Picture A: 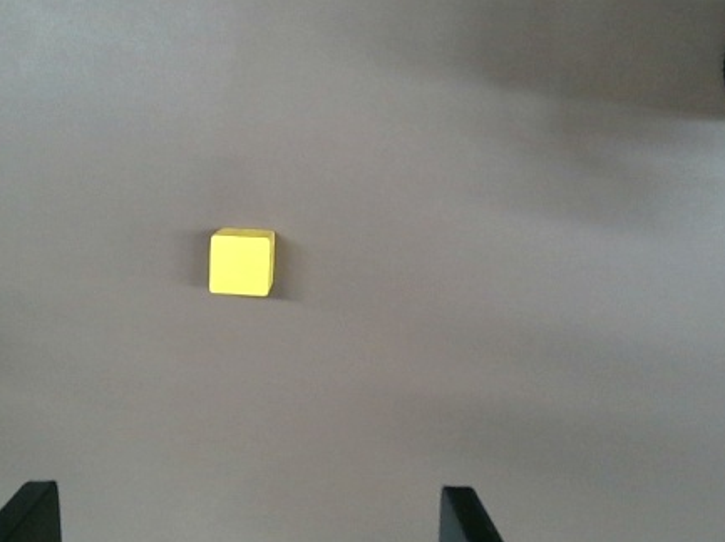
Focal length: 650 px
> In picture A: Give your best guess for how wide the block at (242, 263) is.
0.056 metres
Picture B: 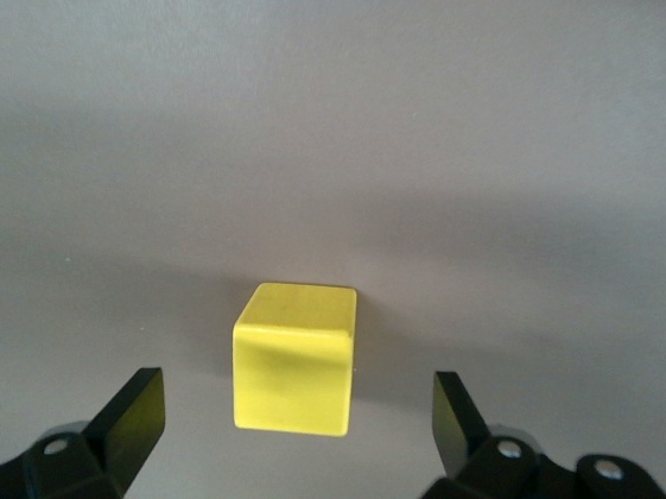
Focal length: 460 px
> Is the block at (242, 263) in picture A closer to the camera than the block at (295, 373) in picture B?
no
